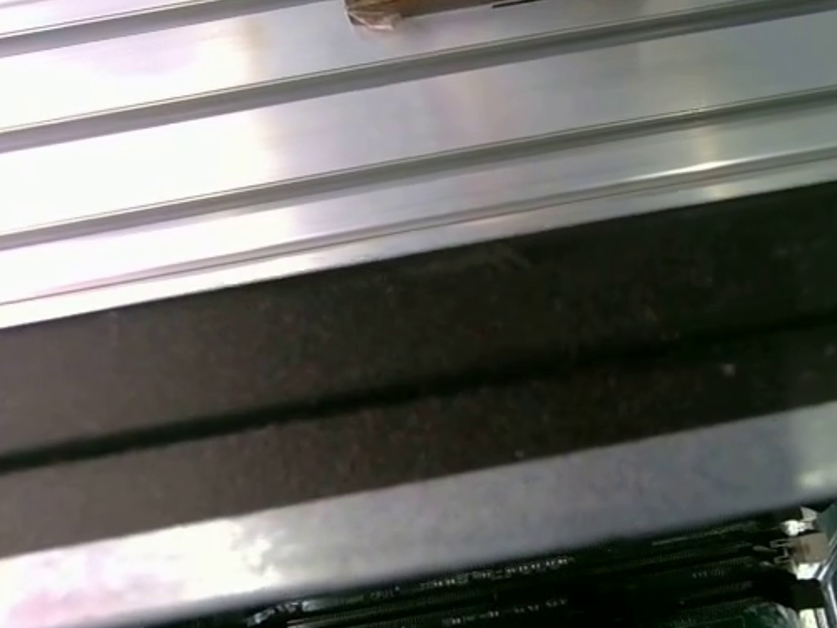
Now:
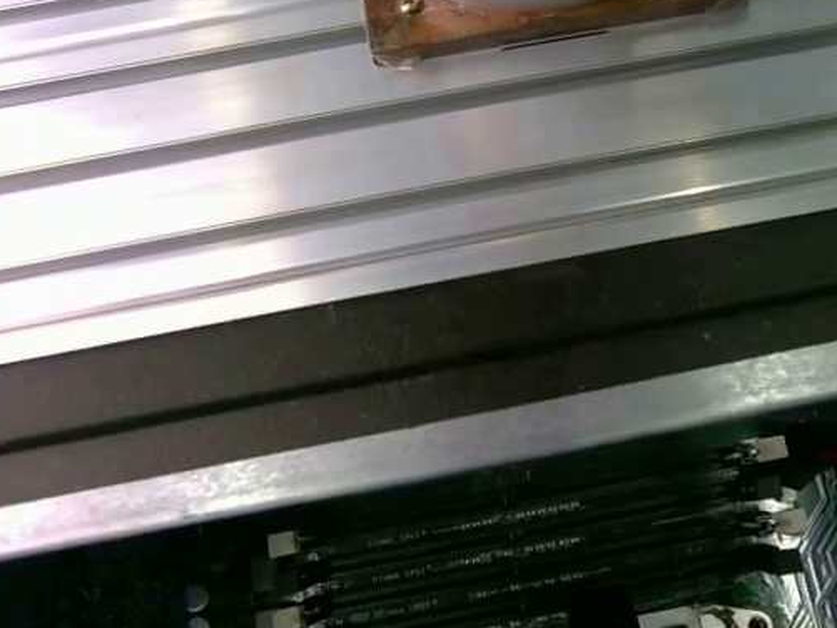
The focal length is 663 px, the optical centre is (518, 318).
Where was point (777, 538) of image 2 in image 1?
[795, 566]
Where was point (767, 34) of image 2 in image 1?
out of view
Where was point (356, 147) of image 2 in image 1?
[330, 115]
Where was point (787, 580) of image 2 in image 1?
[805, 613]
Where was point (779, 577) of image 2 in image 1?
[796, 610]
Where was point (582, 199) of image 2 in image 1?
[579, 175]
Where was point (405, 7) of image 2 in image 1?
out of view
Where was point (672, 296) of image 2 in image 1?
[675, 305]
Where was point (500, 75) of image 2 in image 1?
[490, 36]
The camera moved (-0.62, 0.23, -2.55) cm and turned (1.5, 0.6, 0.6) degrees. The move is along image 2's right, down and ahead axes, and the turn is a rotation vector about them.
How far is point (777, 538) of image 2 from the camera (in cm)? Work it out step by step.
Match in image 1: (795, 566)
Lens distortion: small
Without the rotation = (795, 566) rotated by (-1.5, -0.6, -0.6) degrees = (792, 582)
Parallax in y = 582 - 538 = 44 px
Pixels from centre = 582 - 318 = 264 px
Depth = (focal length * move down - pixels from centre * move ahead) / parallax = (663 * 0.23 - 264 * (-2.55)) / 44 = (152.49 - (-673.2)) / 44 = 825.69 / 44 = 18.8 cm
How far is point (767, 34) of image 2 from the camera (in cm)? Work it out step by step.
Match in image 1: out of view, so can't triangulate
Estimated depth: about 27.1 cm
